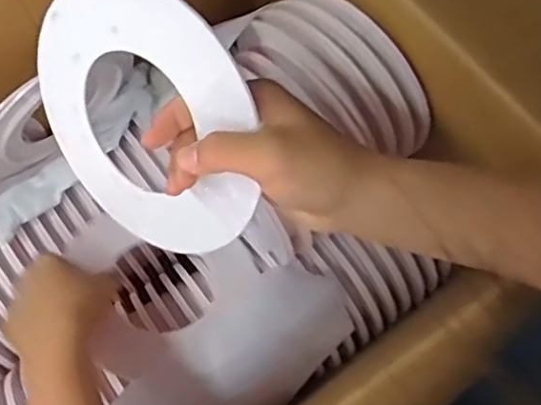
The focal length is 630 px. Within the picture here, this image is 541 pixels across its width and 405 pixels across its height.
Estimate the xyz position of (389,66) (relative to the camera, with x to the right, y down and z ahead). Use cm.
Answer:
(10.2, -11.8, 54.9)

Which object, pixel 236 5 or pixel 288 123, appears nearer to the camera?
pixel 288 123

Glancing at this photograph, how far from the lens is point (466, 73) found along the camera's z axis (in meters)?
0.506

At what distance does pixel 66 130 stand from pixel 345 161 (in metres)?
0.223

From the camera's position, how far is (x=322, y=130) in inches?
14.43

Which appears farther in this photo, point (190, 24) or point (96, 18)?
point (96, 18)

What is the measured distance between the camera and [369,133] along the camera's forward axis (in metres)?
0.554

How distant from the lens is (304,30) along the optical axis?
549 millimetres

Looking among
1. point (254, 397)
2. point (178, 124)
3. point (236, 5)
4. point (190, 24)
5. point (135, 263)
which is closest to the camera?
point (190, 24)

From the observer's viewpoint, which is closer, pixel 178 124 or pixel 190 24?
pixel 190 24

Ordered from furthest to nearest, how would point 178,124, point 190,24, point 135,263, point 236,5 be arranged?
1. point 236,5
2. point 135,263
3. point 178,124
4. point 190,24

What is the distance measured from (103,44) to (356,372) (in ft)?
1.500

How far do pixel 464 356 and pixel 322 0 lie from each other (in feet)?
1.054

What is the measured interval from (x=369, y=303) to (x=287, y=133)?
36.9 centimetres

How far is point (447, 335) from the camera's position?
0.496 metres

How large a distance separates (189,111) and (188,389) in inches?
11.81

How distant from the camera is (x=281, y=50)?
21.95 inches

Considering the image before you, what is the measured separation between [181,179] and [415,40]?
0.260 m

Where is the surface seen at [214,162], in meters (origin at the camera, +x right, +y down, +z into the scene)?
(-0.032, -0.023, 0.350)

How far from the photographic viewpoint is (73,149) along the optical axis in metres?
0.466

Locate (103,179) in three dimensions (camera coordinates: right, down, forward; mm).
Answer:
(-125, -17, 460)

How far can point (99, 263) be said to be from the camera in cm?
68.0

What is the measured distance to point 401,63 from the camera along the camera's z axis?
1.799ft
